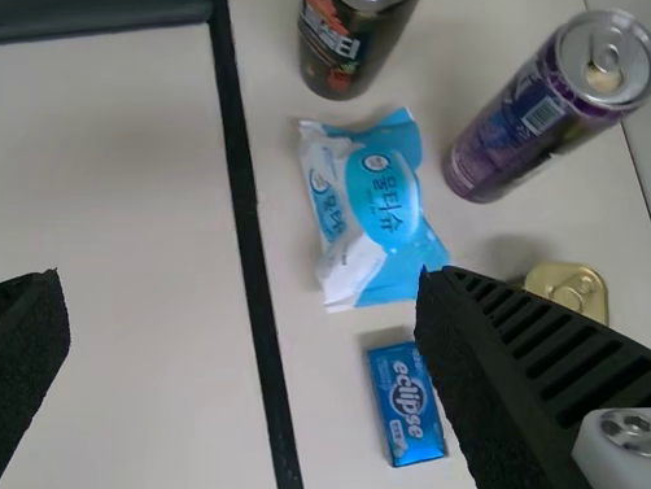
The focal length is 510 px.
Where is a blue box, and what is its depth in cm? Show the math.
Location: (405, 400)
Edges: (393, 345), (420, 460)
Size in pixels = sqrt((420 - 393)**2 + (460 - 345)**2) = 118 px
Real size ~ 7.5 cm
Depth = focal length * real size / size in pixels = 510 * 7.5 / 118 = 32.4 cm
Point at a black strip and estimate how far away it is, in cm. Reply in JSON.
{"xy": [239, 157], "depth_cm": 38.6}
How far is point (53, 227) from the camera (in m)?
0.367
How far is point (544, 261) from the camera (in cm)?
38.1
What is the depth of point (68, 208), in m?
0.370
